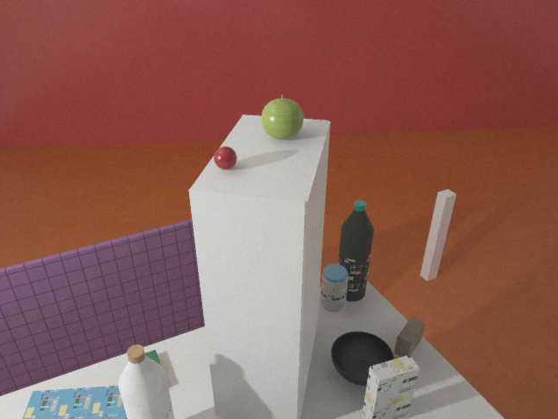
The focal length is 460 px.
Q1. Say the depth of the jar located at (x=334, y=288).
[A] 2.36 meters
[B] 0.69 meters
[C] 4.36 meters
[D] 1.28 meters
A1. [D] 1.28 meters

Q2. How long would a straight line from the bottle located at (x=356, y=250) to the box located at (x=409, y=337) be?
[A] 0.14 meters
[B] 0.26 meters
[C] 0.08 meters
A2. [B] 0.26 meters

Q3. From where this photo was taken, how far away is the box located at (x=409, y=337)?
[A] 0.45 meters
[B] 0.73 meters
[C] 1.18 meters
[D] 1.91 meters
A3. [C] 1.18 meters

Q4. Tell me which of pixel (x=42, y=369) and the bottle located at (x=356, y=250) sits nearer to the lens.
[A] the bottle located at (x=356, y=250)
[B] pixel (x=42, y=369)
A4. [A] the bottle located at (x=356, y=250)

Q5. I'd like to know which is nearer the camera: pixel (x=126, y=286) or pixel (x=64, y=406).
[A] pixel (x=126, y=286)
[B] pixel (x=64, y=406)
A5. [B] pixel (x=64, y=406)

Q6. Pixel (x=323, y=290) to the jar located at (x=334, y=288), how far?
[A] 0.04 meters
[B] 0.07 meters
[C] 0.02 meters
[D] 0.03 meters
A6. [A] 0.04 meters

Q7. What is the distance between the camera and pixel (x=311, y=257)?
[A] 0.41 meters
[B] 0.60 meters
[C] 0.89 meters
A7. [C] 0.89 meters

